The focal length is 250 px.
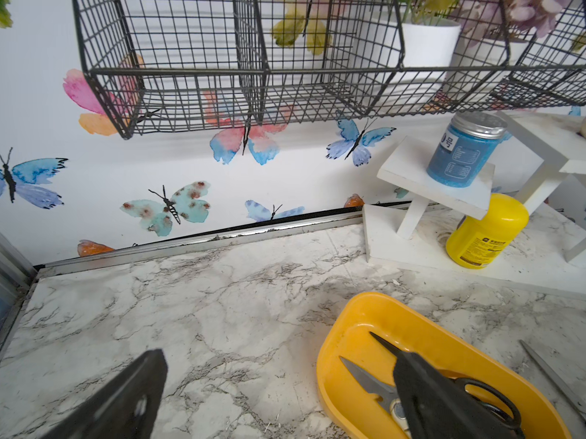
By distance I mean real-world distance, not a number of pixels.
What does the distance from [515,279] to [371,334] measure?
0.296 m

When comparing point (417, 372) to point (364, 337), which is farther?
point (364, 337)

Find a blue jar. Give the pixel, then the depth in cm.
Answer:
(465, 152), 34.9 cm

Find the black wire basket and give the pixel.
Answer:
[267, 76]

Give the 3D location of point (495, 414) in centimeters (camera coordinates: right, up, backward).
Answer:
(23.7, -21.5, -29.8)

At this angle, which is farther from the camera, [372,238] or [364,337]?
[372,238]

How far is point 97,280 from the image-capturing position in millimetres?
390

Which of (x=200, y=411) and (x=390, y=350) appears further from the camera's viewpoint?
(x=390, y=350)

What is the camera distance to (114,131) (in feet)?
1.093

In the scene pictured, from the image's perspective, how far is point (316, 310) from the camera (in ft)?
1.295

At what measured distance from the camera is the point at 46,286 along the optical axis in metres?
0.373

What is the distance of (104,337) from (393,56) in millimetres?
469

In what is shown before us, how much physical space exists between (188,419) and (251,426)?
0.075 m

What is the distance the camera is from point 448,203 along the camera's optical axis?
0.370m

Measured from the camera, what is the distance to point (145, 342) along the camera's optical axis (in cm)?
33.3

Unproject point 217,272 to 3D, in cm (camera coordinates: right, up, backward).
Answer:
(-13.3, -8.8, -42.5)

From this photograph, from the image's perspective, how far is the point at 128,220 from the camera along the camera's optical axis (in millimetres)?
416

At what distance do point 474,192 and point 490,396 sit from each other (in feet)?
0.819

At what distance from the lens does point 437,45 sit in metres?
0.234

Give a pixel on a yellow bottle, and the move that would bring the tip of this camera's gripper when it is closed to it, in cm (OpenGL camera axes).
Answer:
(484,231), offset (31.2, 3.3, -32.0)
